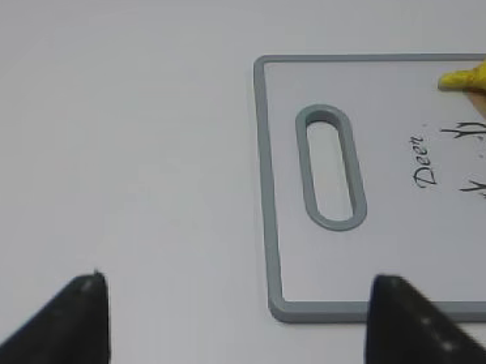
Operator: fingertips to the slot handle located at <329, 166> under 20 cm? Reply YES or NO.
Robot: NO
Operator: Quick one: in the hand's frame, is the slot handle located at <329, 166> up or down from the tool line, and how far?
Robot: down 9.2 cm
